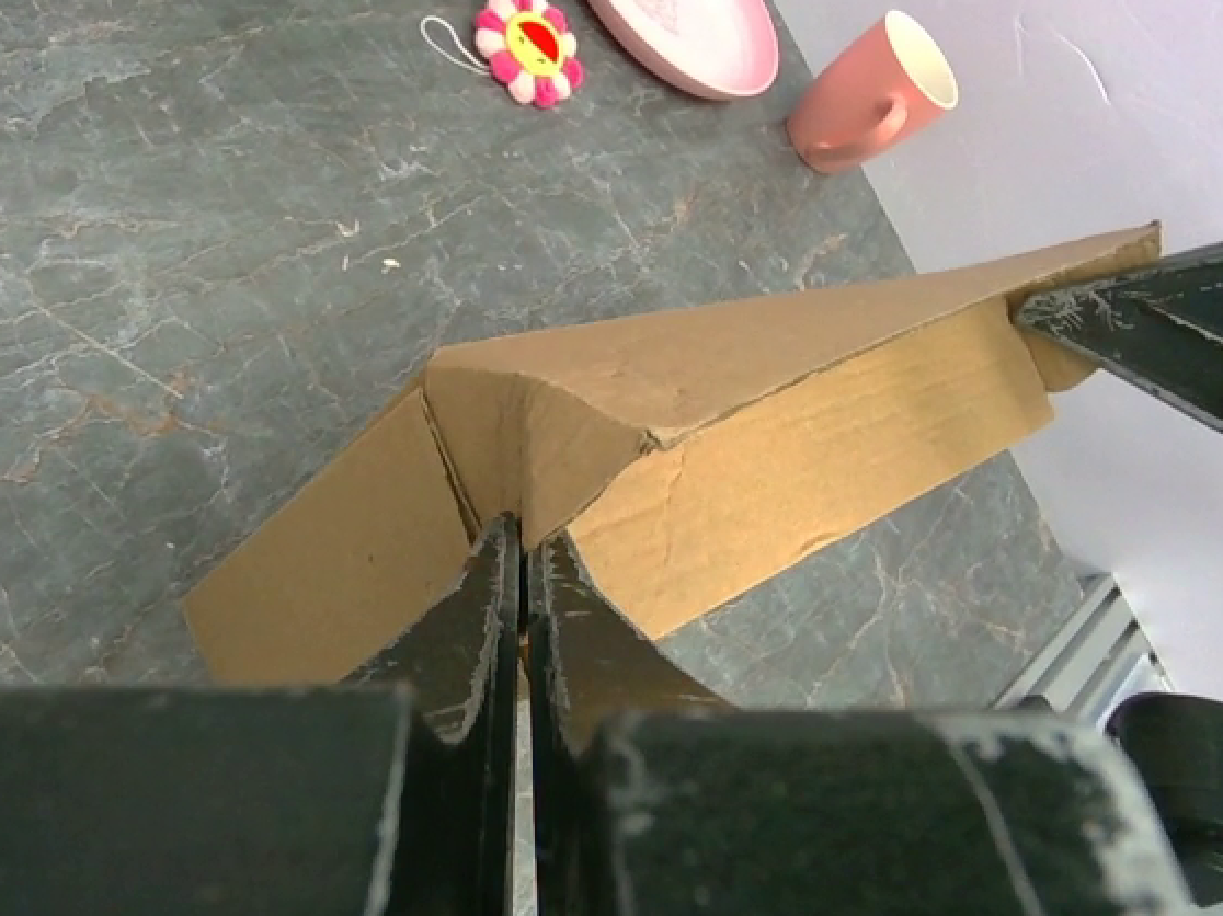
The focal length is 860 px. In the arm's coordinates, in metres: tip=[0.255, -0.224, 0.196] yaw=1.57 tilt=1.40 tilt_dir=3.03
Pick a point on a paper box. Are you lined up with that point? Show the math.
Paper box: pixel (910, 362)
Spot straight below the gripper: (526, 539)
Offset right in the image ~ 0.148 m
Offset up in the image ~ 0.092 m
Image right, in the arm's axes = (cos(yaw), sin(yaw)) = (cos(1.57), sin(1.57)) = (0.001, 1.000)
Image up, in the arm's axes = (-sin(yaw), cos(yaw)) = (-1.000, 0.001)
Move = offset right * image right + offset up * image up = 0.148 * (0.001, 1.000) + 0.092 * (-1.000, 0.001) = (-0.092, 0.148) m
New position = tip + move = (0.255, -0.224) + (-0.092, 0.148) = (0.163, -0.076) m
Length of the move = sqrt((-0.092)**2 + 0.148**2) = 0.174 m
Lined up (within 0.02 m)? 0.174 >= 0.02, so no
